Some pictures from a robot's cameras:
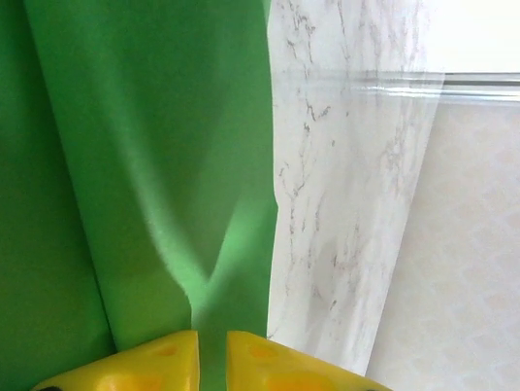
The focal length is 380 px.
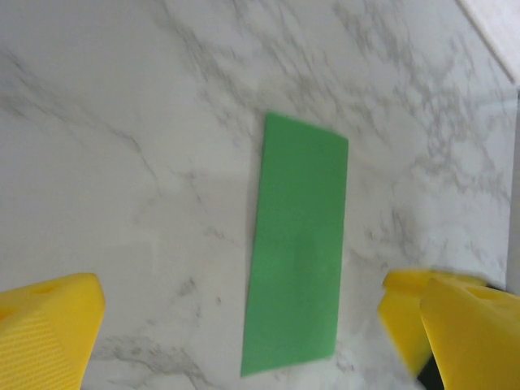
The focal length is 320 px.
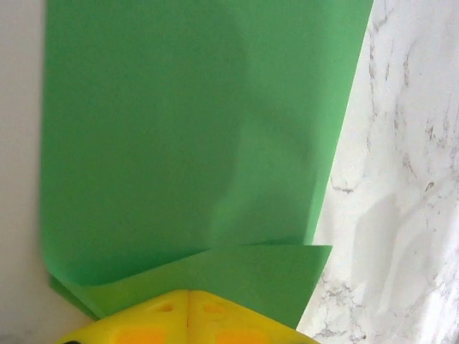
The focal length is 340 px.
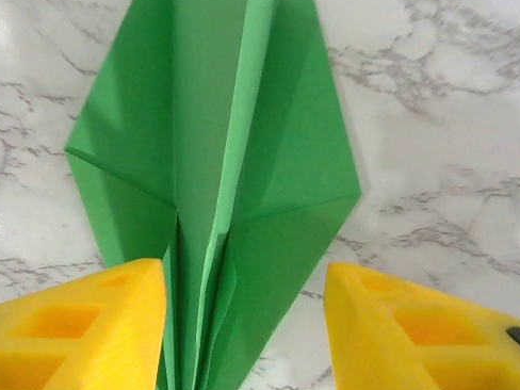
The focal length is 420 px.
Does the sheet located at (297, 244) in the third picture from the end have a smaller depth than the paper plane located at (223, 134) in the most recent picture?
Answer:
No.
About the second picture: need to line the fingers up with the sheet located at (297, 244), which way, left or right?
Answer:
Right.
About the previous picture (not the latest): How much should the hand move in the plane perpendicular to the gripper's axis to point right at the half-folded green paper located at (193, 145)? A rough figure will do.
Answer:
Right by 0 centimeters, up by 5 centimeters.
